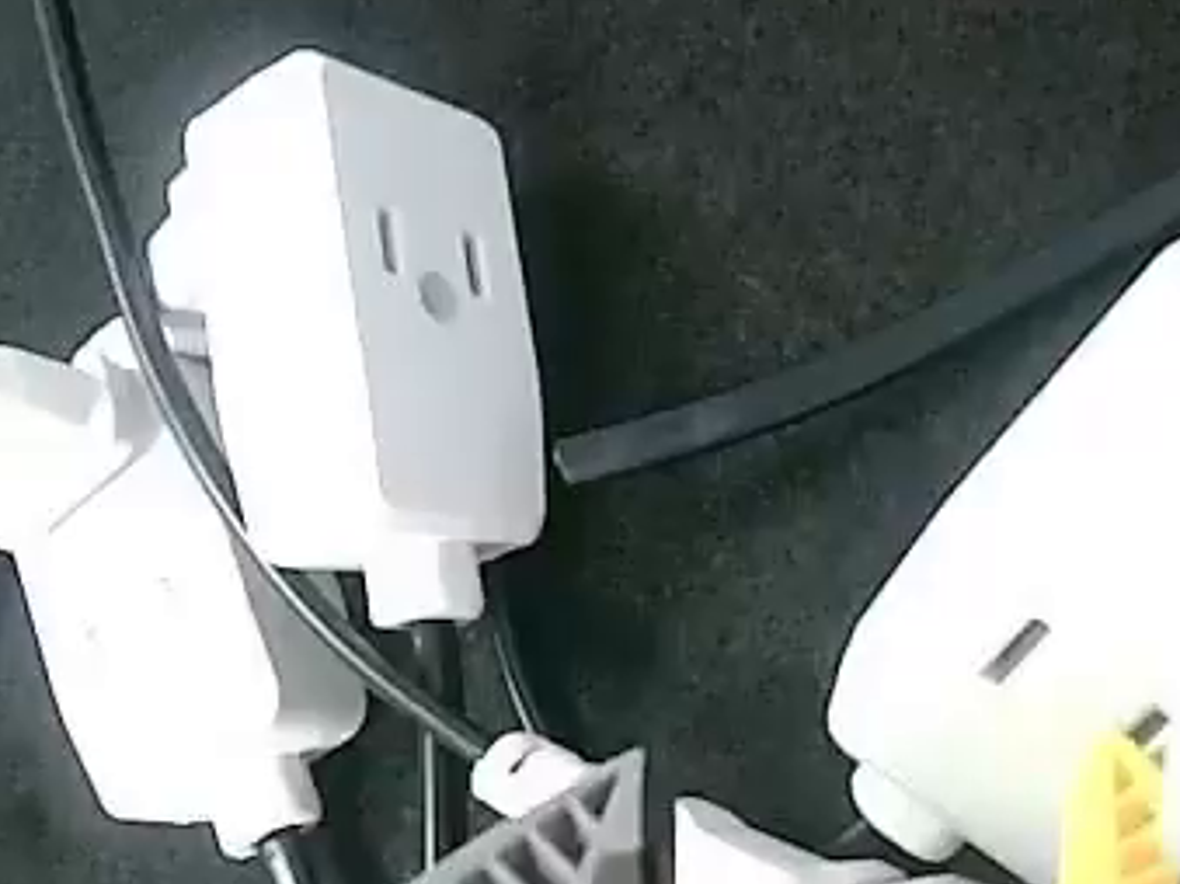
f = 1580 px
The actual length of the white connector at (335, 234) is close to 2.2 inches.
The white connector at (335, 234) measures 1.2 inches across.
